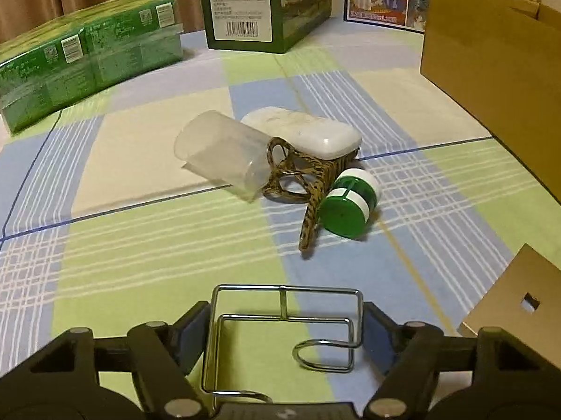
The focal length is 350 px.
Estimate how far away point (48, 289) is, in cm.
18.9
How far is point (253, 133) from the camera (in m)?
0.26
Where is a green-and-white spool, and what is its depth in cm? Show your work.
Position in the image: (345, 211)
Edges: (336, 234), (363, 170)
Size in pixels = √((363 - 336)² + (234 - 170)²) = 69 px
Physical size ≈ 4.3 cm
Depth = focal length · physical size / size in pixels = 350 · 4.3 / 69 = 21.8 cm
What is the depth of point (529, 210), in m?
0.23
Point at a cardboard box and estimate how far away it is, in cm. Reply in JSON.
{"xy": [554, 82], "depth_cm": 20.1}
